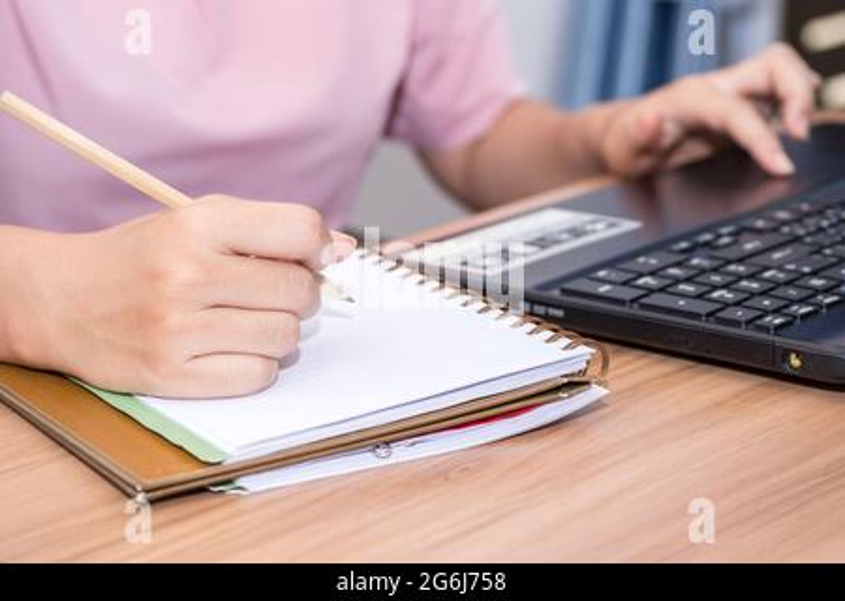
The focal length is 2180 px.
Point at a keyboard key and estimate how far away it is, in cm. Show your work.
Position in the image: (603, 292)
Edge pixels: (562, 288), (643, 295)
Size in the image = √((643 − 562)² + (295 − 288)²) = 81 px
Physical size ≈ 3.2 cm
Distance from the camera = focal length × physical size / size in the image = 2180 × 3.2 / 81 = 86.1 cm
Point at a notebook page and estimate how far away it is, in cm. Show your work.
Position in the image: (367, 359)
Edge pixels: (168, 416), (524, 329)
Size in the image = √((524 − 168)² + (416 − 329)²) = 366 px
Physical size ≈ 13.4 cm
Distance from the camera = focal length × physical size / size in the image = 2180 × 13.4 / 366 = 79.8 cm
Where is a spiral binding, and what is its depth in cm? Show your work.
Position in the image: (504, 312)
Edge pixels: (359, 250), (609, 367)
Size in the image = √((609 − 359)² + (367 − 250)²) = 276 px
Physical size ≈ 10.6 cm
Distance from the camera = focal length × physical size / size in the image = 2180 × 10.6 / 276 = 83.7 cm
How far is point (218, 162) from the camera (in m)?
1.098
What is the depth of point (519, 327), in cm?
82.2
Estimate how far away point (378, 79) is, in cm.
116.1
